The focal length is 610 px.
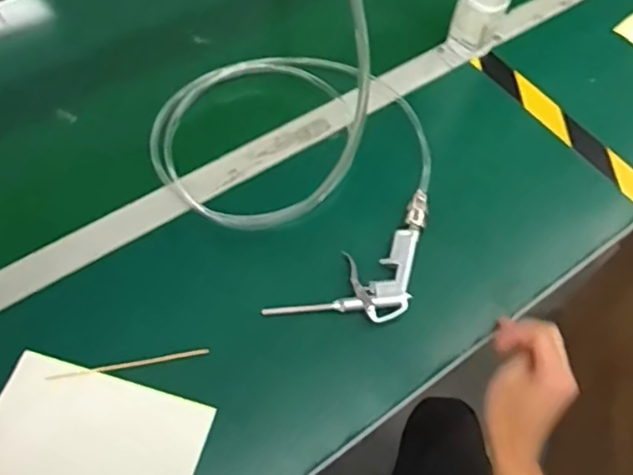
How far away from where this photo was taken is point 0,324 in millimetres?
601

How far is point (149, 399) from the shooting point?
581 millimetres

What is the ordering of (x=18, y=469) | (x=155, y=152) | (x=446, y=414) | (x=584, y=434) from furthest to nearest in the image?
(x=584, y=434)
(x=446, y=414)
(x=155, y=152)
(x=18, y=469)

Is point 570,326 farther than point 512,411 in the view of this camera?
Yes

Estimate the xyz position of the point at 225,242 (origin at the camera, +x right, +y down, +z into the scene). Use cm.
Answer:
(-9.9, 0.6, 67.0)

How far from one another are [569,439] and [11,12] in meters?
1.198

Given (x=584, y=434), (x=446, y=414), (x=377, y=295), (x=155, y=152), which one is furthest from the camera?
(x=584, y=434)

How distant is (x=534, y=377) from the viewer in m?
0.564

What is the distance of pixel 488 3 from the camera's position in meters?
0.781

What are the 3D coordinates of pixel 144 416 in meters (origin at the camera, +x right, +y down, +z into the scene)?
(-0.161, 0.167, 0.572)

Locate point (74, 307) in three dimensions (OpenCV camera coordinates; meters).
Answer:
(-0.246, 0.071, 0.624)

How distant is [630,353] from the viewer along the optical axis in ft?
3.603

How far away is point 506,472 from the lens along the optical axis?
553 mm

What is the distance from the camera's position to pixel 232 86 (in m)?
0.775

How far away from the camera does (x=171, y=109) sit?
76.4 cm

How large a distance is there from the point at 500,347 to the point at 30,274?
47.8 cm

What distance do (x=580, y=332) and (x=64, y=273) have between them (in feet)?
3.381

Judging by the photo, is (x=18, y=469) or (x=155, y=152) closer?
(x=18, y=469)

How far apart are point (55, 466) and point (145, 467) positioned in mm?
80

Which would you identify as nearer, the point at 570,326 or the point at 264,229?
the point at 264,229

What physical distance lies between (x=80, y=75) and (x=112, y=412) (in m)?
0.523

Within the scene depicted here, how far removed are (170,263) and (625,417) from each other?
0.837 m

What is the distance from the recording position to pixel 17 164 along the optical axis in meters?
0.881
